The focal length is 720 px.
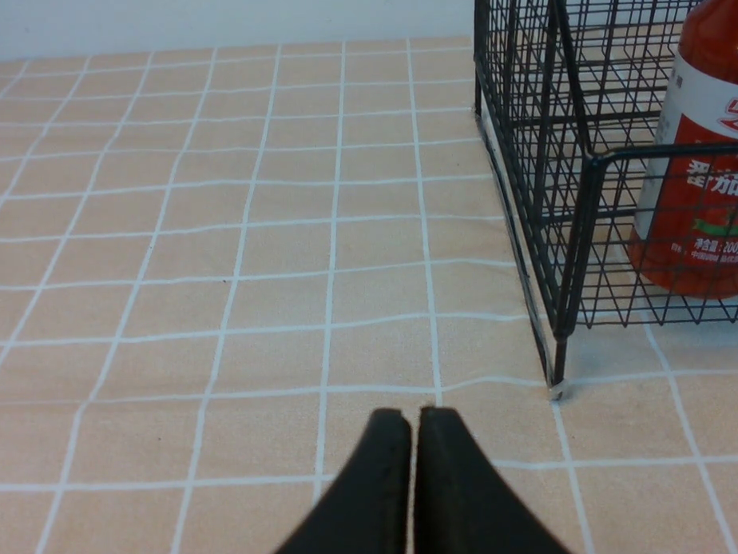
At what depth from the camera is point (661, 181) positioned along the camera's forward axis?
257mm

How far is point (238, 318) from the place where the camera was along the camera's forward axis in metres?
0.341

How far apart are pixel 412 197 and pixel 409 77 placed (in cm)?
14.9

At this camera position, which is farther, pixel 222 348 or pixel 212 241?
pixel 212 241

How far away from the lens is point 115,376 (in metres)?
0.318

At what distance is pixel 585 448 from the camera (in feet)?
0.901

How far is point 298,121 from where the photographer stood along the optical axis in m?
0.478

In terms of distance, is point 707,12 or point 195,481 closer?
point 707,12

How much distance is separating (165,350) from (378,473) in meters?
0.254

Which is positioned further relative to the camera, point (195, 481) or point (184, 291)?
point (184, 291)

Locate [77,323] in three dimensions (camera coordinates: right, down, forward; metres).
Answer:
(-0.137, 0.022, 0.345)

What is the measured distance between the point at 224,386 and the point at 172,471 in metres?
0.043

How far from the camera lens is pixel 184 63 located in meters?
0.548

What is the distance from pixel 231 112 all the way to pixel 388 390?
0.266 meters

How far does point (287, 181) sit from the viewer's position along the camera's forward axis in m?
0.425

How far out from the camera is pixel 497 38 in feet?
1.326

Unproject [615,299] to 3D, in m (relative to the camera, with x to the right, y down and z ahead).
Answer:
(0.114, 0.010, 0.331)

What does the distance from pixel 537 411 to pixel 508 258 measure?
3.78 inches

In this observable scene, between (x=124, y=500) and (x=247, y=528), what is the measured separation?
0.049 m

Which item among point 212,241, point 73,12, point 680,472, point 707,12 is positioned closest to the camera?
point 707,12

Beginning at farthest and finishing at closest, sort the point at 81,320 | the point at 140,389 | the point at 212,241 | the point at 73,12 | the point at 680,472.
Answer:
the point at 73,12 → the point at 212,241 → the point at 81,320 → the point at 140,389 → the point at 680,472

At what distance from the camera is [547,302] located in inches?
11.40

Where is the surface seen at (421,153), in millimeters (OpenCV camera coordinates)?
(32, -75, 440)
